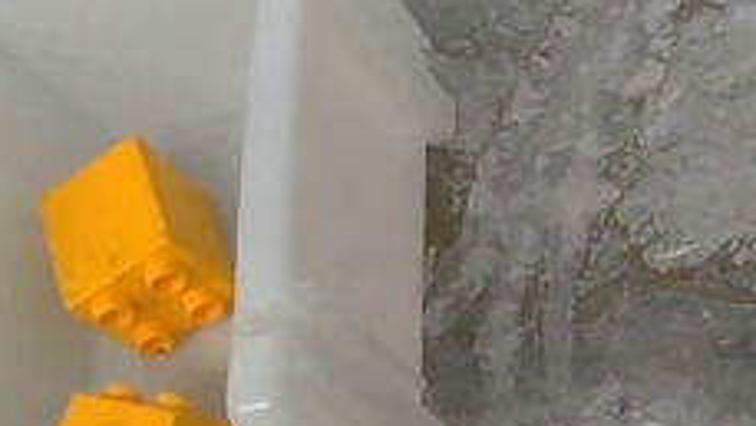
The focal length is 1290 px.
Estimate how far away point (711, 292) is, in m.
0.284
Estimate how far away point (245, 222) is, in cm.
23.8
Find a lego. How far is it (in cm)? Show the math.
Pixel: (137, 242)
Edges: (83, 171), (191, 333)
Apparent size = √((191 − 83)² + (333 − 171)²) = 195 px
Physical size ≈ 4.8 cm
Depth = focal length × physical size / apparent size = 1290 × 4.8 / 195 = 31.8 cm
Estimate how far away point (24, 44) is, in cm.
32.3
